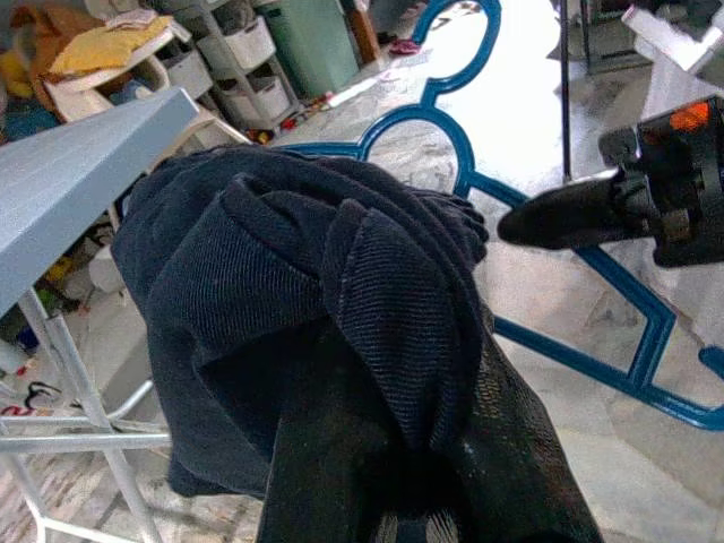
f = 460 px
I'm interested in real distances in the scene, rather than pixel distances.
Input: Compute the norm of the vector from pixel (382,230) to pixel (55,458). A rough figure will do.
Output: 158 centimeters.
Input: Pixel (284,163) and pixel (84,377): which of them is farther from the lens?
Output: Pixel (84,377).
Input: Say how far pixel (284,163) is from pixel (84,377). A rough figure will do.
Output: 82 centimeters.
Input: Pixel (160,115) is how far from pixel (161,129)? A rough figure will do.
Output: 2 centimeters.
Input: Range to pixel (160,115)? A rough figure will do.
Output: 64 centimeters.
